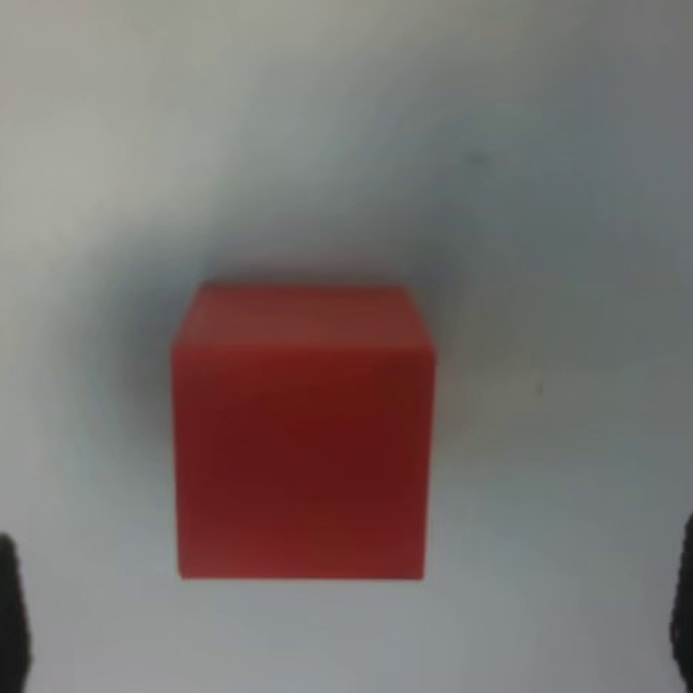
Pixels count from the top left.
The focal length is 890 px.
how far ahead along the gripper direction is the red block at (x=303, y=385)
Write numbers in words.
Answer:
Two centimetres
